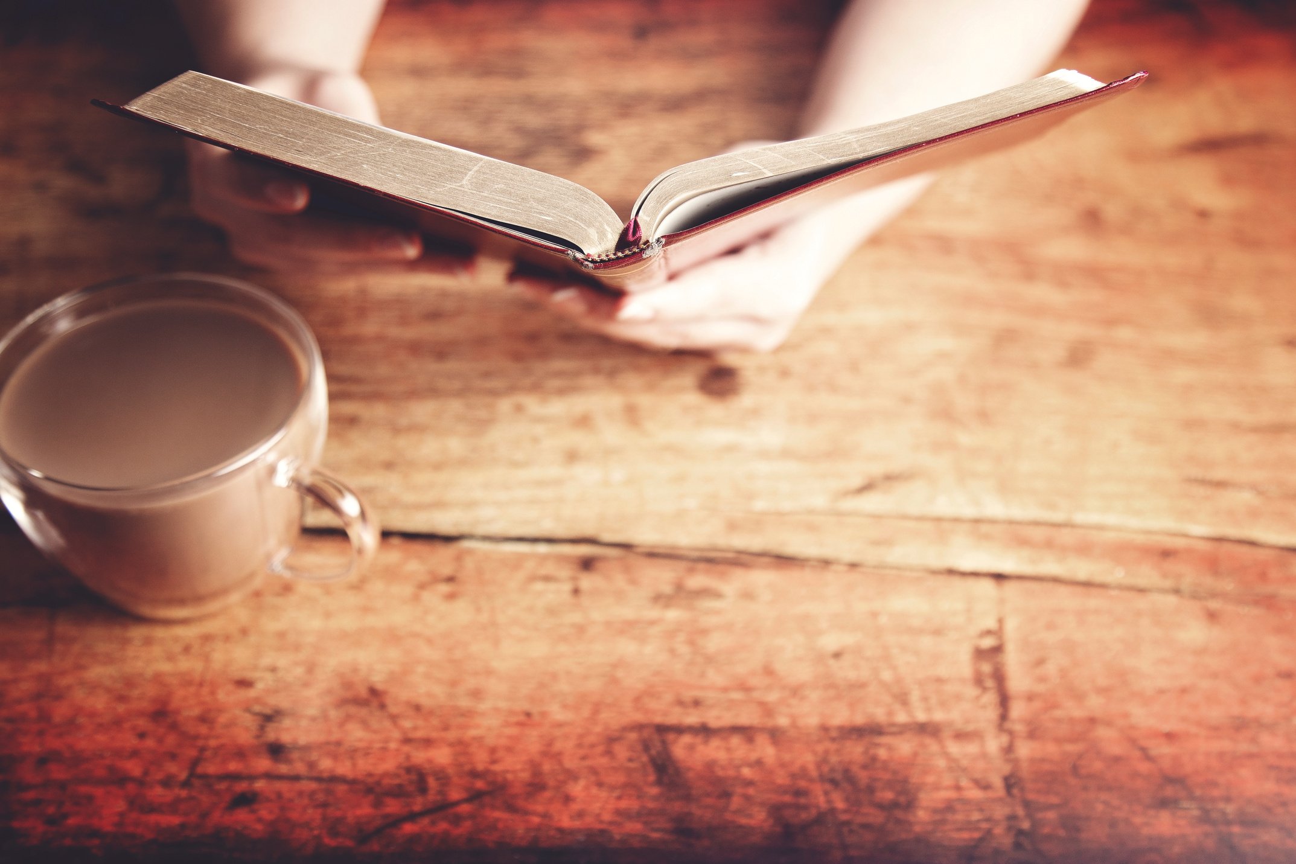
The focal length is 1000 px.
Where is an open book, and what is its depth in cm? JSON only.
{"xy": [577, 210], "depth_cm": 26.3}
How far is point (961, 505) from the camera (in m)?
0.38
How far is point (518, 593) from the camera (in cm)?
35.9
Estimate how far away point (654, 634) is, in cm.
35.3
